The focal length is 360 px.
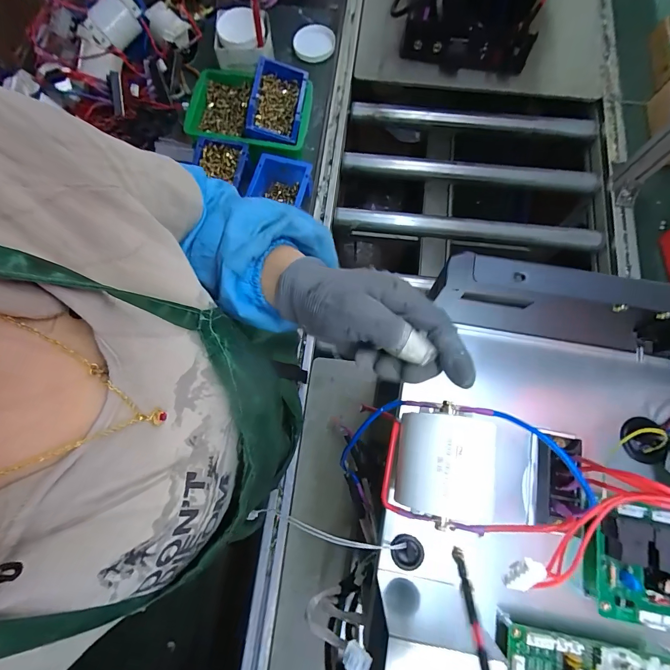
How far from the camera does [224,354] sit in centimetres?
26.2

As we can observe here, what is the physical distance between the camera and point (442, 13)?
2.614 feet

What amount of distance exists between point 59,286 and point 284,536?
1.922ft

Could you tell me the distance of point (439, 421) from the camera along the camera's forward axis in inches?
10.72

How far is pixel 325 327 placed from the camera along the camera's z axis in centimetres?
25.3

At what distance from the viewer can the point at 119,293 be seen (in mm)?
200

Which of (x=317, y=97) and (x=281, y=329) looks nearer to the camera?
(x=281, y=329)

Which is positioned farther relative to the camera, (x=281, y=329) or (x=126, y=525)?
(x=281, y=329)

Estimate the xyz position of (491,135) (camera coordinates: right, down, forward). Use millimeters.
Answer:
(407, -519, 927)

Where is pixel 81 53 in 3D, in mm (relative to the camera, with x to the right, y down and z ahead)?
(-519, -577, 731)

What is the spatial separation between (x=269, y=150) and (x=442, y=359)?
62.9cm

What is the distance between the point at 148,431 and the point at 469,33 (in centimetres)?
102.5

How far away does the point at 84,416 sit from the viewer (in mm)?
189

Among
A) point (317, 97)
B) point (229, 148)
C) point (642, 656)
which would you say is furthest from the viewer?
point (317, 97)

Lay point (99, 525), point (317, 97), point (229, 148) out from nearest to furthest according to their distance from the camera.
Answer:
1. point (99, 525)
2. point (229, 148)
3. point (317, 97)

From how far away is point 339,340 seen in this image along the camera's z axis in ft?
0.849

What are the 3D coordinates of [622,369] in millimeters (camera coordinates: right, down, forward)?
(308, 37, 382)

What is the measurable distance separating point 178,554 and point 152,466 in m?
0.065

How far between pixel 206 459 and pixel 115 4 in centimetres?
94.9

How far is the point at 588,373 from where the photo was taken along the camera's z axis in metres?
0.404

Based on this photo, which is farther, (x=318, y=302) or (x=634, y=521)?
(x=634, y=521)

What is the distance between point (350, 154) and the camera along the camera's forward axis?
83.2 cm

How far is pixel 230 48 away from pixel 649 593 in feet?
3.303
